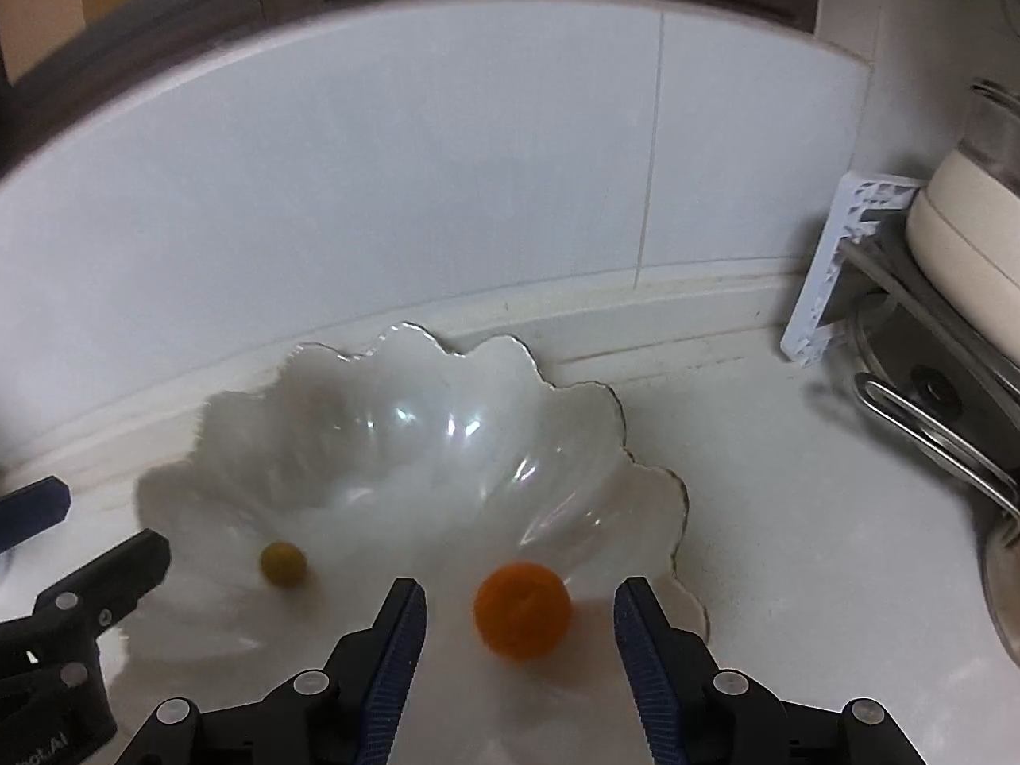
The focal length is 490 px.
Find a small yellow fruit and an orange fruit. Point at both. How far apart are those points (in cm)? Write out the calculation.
Small yellow fruit: pixel (284, 565), depth ≈ 23.2 cm
Orange fruit: pixel (523, 600), depth ≈ 20.5 cm
Difference across the image ≈ 12.5 cm
Depth difference = 23.2 - 20.5 = 2.7 cm
Distance = sqrt(difference across the image^2 + depth difference^2) = sqrt(12.5^2 + 2.7^2) = 12.8 cm
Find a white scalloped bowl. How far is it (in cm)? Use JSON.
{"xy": [408, 457], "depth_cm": 28.3}
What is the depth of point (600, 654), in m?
0.201
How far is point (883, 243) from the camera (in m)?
0.232
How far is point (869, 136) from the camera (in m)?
0.247
